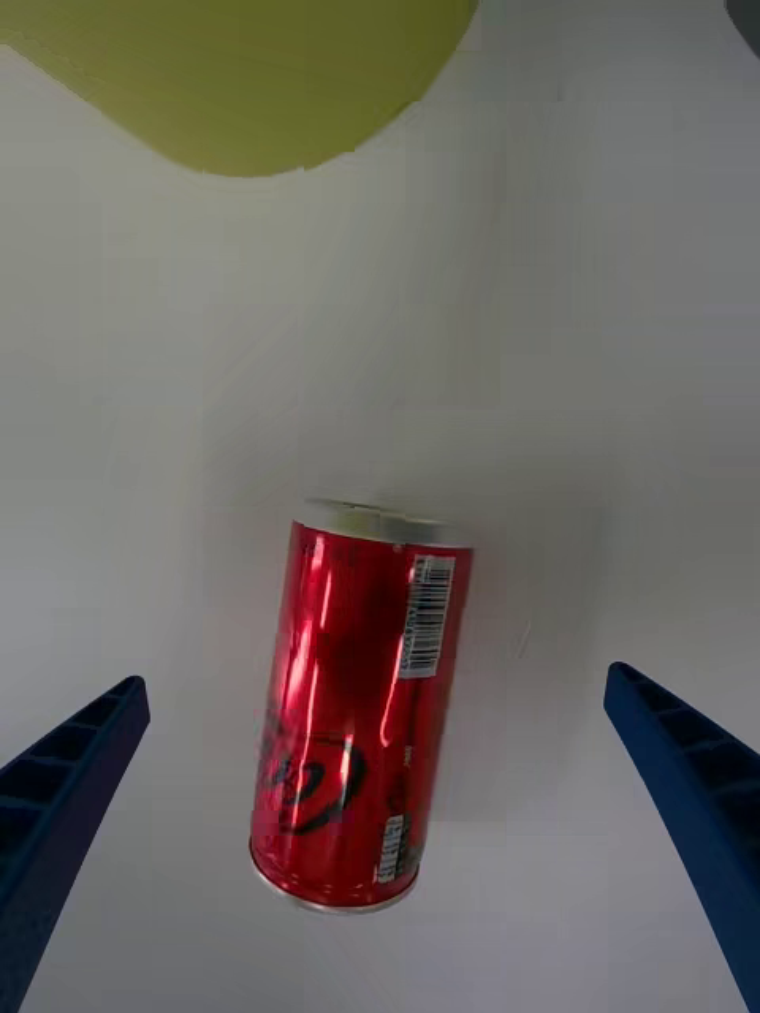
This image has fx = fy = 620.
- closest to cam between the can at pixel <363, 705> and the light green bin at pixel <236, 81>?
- The can.
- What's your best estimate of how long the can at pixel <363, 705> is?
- About 105 mm.
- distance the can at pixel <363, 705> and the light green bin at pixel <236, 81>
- About 192 mm.
